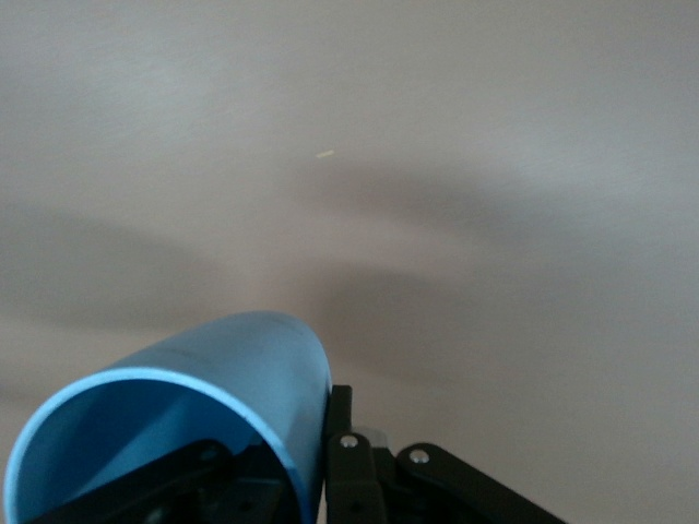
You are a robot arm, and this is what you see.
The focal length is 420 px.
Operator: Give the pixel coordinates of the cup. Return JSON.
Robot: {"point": [209, 382]}
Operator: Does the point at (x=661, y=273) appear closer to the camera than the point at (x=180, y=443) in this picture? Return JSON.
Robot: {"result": false}
